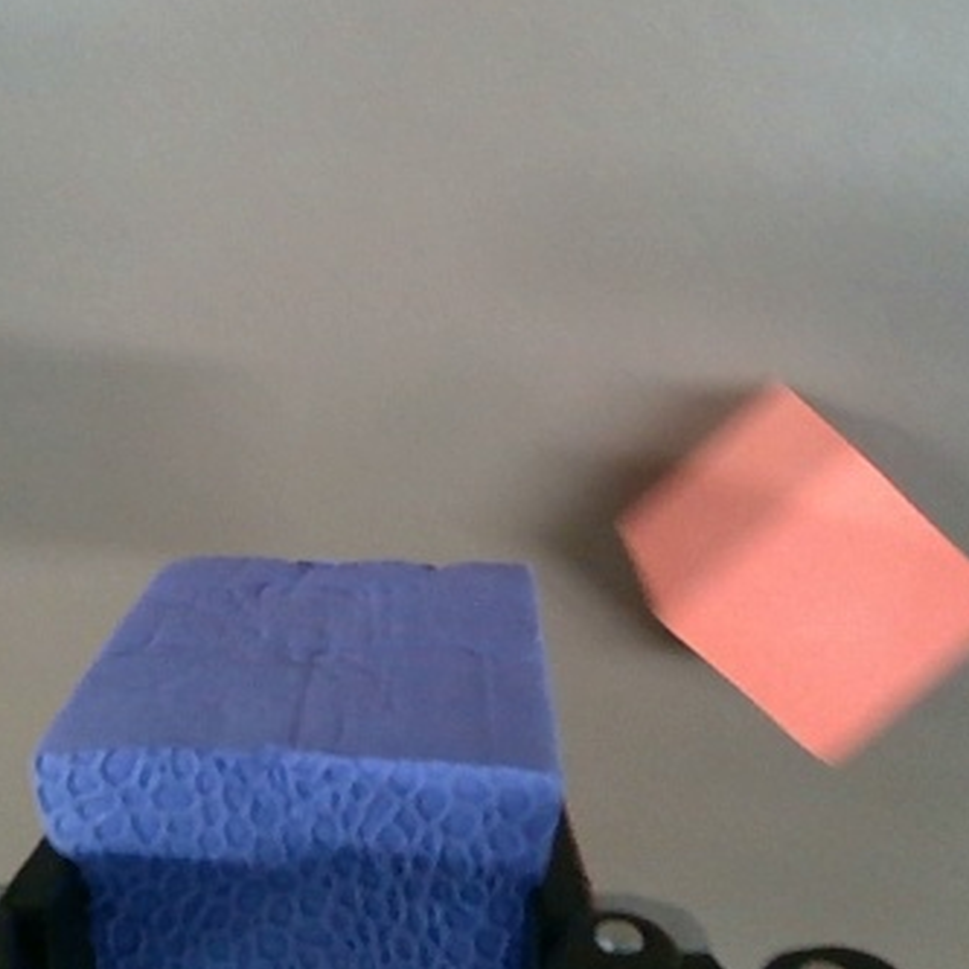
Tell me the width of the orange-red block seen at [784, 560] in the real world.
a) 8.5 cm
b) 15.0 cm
a
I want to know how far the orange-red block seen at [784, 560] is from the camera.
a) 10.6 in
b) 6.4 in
a
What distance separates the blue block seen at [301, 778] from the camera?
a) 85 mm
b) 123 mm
b
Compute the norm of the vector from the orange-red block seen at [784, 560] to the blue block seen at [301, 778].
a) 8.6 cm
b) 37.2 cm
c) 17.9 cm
c
